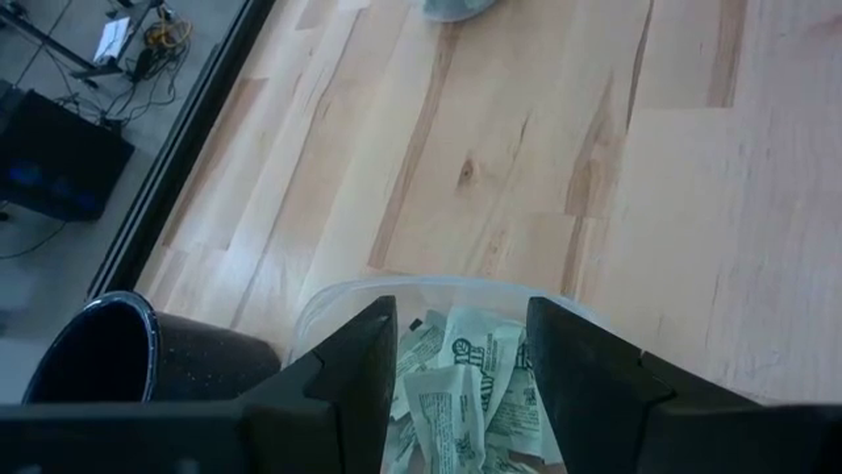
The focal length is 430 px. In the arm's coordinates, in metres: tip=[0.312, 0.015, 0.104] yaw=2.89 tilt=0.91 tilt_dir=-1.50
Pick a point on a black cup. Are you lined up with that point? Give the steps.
Black cup: pixel (129, 354)
Spot straight below the gripper: (533, 383)
Error right in the image ≈ -0.210 m
Error up in the image ≈ 0.021 m
Image right, in the arm's axes = (cos(yaw), sin(yaw)) = (cos(2.89), sin(2.89)) = (-0.969, 0.249)
Image up, in the arm's axes = (-sin(yaw), cos(yaw)) = (-0.249, -0.969)
Move = error right × image right + error up × image up = -0.210 × (-0.969, 0.249) + 0.021 × (-0.249, -0.969) = (0.198, -0.073) m
Goal = tip + move = (0.312, 0.015) + (0.198, -0.073) = (0.510, -0.058) m
Length of the move = √(0.198² + (-0.073)²) = 0.211 m
Lined up (within 0.02 m)? 0.211 ≥ 0.02, so no
